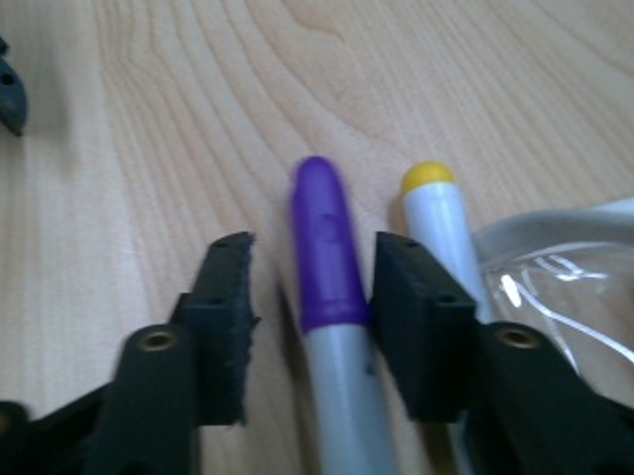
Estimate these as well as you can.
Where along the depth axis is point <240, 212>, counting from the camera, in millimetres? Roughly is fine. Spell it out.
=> One hundred twenty-one millimetres
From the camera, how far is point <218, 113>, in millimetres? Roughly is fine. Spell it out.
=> One hundred thirty-six millimetres
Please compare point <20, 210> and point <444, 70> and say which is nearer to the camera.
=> Point <20, 210>
